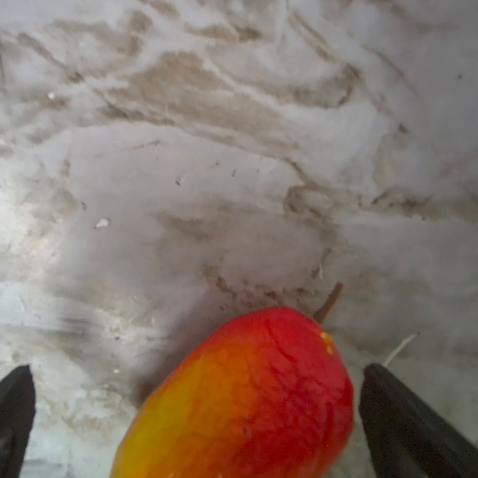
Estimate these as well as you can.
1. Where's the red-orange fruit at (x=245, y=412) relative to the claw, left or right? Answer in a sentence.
Compared with the jaws, the red-orange fruit at (x=245, y=412) is off to the right.
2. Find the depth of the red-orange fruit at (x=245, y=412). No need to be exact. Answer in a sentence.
The red-orange fruit at (x=245, y=412) lies at roughly 8 cm from the camera.
